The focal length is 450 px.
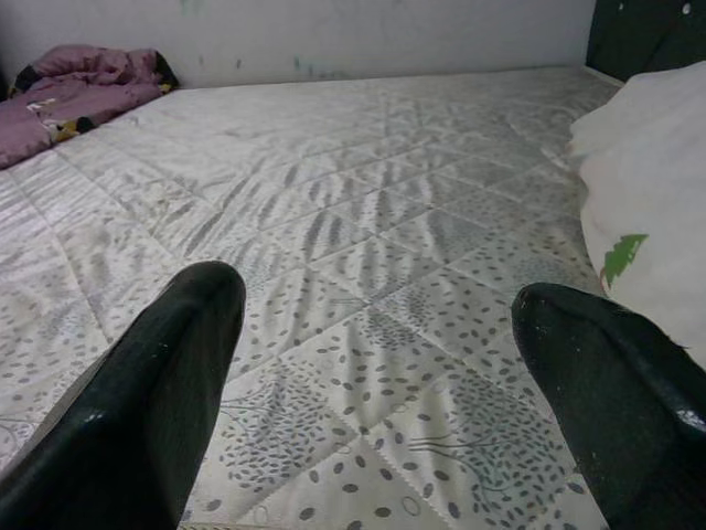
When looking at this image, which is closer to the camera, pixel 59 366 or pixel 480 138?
pixel 59 366

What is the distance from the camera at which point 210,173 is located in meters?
0.731

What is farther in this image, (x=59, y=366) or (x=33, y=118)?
(x=33, y=118)

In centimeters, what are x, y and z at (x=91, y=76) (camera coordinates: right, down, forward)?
(-79.1, -56.7, 134.3)

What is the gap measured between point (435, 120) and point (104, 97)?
0.898m

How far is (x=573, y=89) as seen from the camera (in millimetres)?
1050

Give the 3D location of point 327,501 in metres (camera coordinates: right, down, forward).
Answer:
(-0.015, 0.133, 0.252)

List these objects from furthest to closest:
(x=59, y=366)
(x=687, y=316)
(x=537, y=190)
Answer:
(x=537, y=190)
(x=59, y=366)
(x=687, y=316)

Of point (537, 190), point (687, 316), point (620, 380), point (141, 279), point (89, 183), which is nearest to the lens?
point (620, 380)

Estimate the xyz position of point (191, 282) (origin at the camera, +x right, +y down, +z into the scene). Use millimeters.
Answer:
(-32, 3, 87)

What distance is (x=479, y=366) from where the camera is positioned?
0.331 m

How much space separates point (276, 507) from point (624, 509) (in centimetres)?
22.5

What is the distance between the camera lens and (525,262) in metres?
0.448

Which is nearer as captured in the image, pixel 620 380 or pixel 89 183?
pixel 620 380

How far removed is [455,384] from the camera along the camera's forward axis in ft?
1.040

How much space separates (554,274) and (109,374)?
1.411 feet

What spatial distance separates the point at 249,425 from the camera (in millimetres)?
300

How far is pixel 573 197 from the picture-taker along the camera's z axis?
575 mm

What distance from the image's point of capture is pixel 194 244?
0.526 meters

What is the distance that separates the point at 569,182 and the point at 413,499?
0.513 m

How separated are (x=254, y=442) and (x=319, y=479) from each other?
0.170 feet

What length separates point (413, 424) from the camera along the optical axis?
0.292 m

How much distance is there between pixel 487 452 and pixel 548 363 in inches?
8.16
